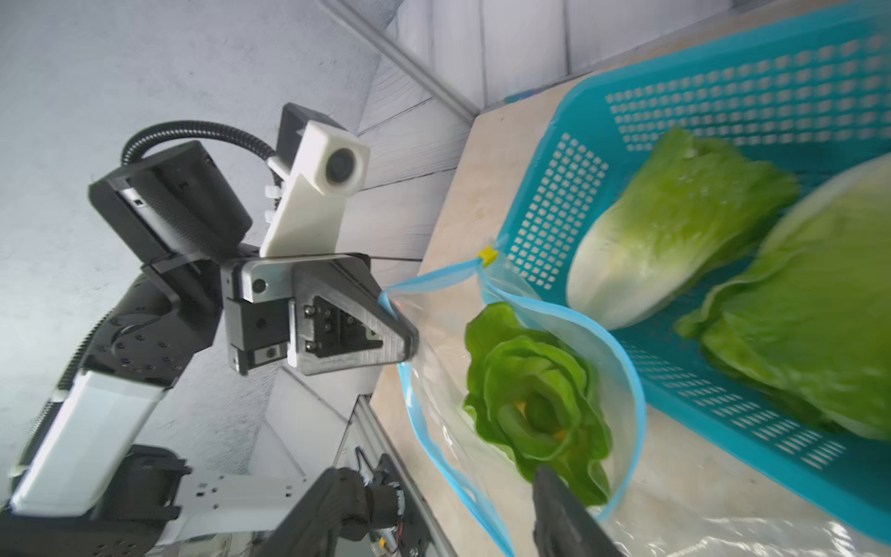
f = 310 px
Prompt: How far would my fingertips travel in a straight line to get to the teal basket at (787, 87)?
Response: Around 34.6 centimeters

Prompt: Where does the cabbage at (691, 215) lie vertically with respect to the gripper's line of approach, according to the wrist camera?
Response: 3.4 centimeters up

Prompt: Ignoring left-right and up-down, how far ahead of the fingers along the gripper's pointing direction is the cabbage at (691, 215)?
Response: Around 17.4 centimeters

Prompt: Left of the end effector or right of it, where's the cabbage at (691, 215)?
Response: Right

